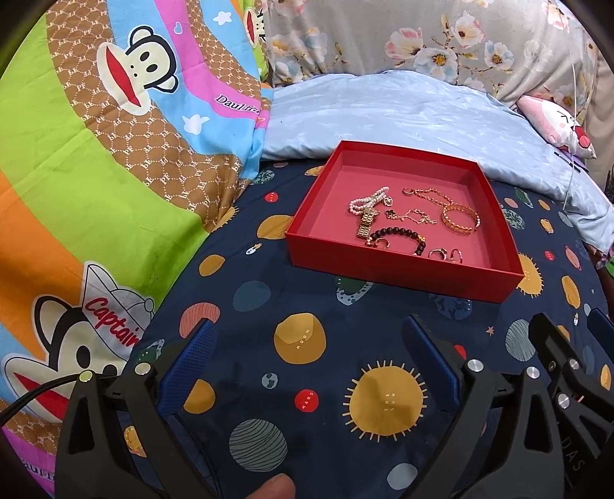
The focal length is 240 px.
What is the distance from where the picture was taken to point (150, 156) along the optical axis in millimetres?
267

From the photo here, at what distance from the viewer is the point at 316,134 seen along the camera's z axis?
41.6 centimetres

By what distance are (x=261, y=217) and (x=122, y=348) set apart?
0.825 feet

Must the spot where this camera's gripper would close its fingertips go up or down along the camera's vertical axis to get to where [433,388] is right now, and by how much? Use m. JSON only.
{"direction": "down", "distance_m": 0.019}

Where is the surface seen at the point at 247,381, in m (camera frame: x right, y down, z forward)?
(-0.051, 0.112, 0.174)

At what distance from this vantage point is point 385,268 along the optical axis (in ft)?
0.680

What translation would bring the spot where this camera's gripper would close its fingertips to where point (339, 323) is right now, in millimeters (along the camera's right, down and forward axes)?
(29, 31, 74)

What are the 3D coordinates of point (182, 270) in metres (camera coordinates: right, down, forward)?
(-0.159, 0.026, 0.272)

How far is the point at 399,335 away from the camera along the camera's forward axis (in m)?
0.189

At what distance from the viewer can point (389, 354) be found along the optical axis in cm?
17.9

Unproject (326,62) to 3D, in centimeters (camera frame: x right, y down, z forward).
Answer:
(9.0, -87.6, 85.2)

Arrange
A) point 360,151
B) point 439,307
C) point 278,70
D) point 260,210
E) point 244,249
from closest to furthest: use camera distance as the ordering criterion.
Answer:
point 439,307 < point 244,249 < point 260,210 < point 360,151 < point 278,70

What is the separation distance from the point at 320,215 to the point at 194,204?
17.4 centimetres

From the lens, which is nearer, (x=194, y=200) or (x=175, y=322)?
(x=175, y=322)

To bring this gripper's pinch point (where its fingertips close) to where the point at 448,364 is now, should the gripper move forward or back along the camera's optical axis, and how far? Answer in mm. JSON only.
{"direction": "back", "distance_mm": 64}

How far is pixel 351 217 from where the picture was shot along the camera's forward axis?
0.300 meters

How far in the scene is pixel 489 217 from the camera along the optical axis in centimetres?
24.2

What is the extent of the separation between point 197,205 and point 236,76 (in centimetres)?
45.5

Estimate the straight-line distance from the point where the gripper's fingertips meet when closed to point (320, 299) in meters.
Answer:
0.093

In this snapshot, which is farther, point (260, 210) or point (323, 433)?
point (260, 210)

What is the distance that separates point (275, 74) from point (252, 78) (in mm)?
524

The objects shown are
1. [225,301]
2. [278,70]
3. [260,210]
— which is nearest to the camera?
[225,301]

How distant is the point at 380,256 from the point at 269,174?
289mm

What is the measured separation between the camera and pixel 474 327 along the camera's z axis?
0.585 feet

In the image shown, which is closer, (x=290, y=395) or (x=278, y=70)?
(x=290, y=395)

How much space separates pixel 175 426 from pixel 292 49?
1.275 m

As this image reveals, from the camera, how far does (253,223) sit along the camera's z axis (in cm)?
31.4
